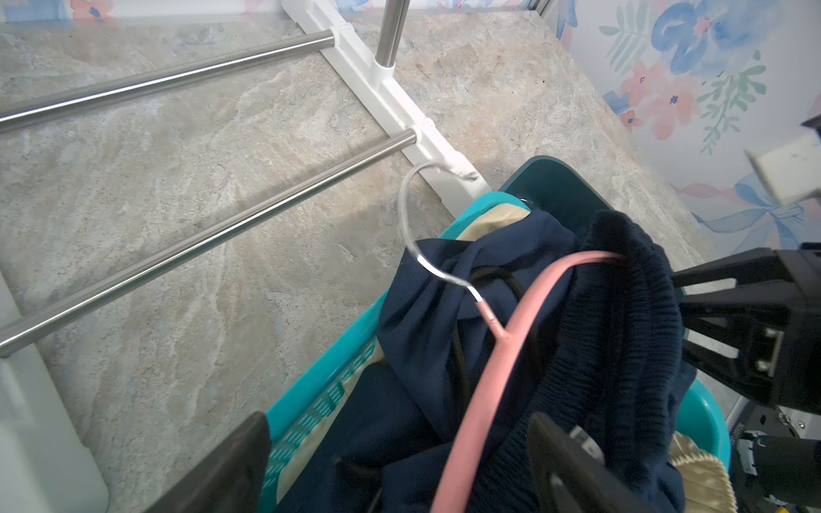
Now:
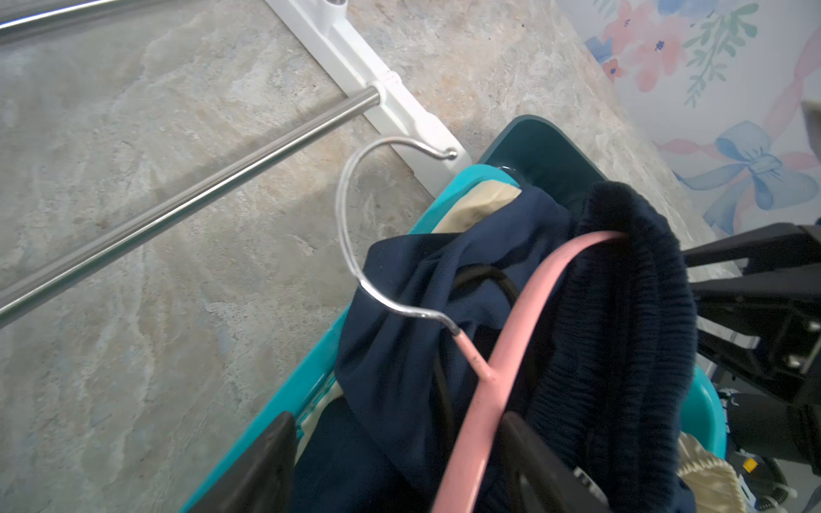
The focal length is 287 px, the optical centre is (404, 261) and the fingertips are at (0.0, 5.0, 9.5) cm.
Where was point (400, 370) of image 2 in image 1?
[427, 333]
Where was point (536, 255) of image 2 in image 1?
[542, 264]
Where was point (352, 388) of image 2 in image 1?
[390, 341]
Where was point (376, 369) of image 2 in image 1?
[410, 329]
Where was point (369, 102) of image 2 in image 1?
[407, 141]
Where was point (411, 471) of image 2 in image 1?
[432, 411]
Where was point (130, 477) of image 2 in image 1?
[199, 424]
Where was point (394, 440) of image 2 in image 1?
[421, 387]
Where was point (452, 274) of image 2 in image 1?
[468, 269]
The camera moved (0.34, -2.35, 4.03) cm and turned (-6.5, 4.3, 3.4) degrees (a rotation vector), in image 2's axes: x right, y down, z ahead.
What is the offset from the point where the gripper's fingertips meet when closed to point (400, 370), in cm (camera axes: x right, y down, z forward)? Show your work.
In image 1: (427, 333)
Lens distortion: small
Corrected for the turn = (427, 333) rotated by (6.5, -4.3, -3.4) degrees = (408, 298)
Parallax in y = 298 − 370 = -72 px
Pixels from centre = 298 − 261 = 37 px
Depth = (focal length × move down − pixels from centre × move ahead) ÷ parallax = (287 × (-2.35) − 37 × 4.03) ÷ (-72) = (-674.45 − 149.11) ÷ (-72) = -823.56 ÷ (-72) = 11.4 cm
Right of the camera ≈ -0.2 cm
Down from the camera ≈ 4.0 cm
Offset = (right, down, depth) − fingertips = (-0.2, 4.0, 11.4) − (0.0, 5.0, 9.5) = (-0.2, -1.0, 1.9) cm
Between the fingers? no
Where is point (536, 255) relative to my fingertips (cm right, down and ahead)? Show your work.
In image 1: (542, 264)
Lens distortion: small
Corrected for the turn = (542, 264) rotated by (6.5, -4.3, -3.4) degrees = (516, 224)
Parallax in y = 224 − 255 = -31 px
Pixels from centre = 224 − 261 = -37 px
Depth = (focal length × move down − pixels from centre × move ahead) ÷ parallax = (287 × (-2.35) − (-37) × 4.03) ÷ (-31) = (-674.45 − (-149.11)) ÷ (-31) = -525.34 ÷ (-31) = 16.9 cm
Right of the camera = (x − centre x) × depth ÷ focal length = (536 − 404) × 16.9 ÷ 287 = 7.8 cm
Down from the camera = (y − centre y) × depth ÷ focal length = (255 − 261) × 16.9 ÷ 287 = -0.4 cm
Offset = (right, down, depth) − fingertips = (7.8, -0.4, 16.9) − (0.0, 5.0, 9.5) = (7.8, -5.4, 7.4) cm
Between the fingers? no
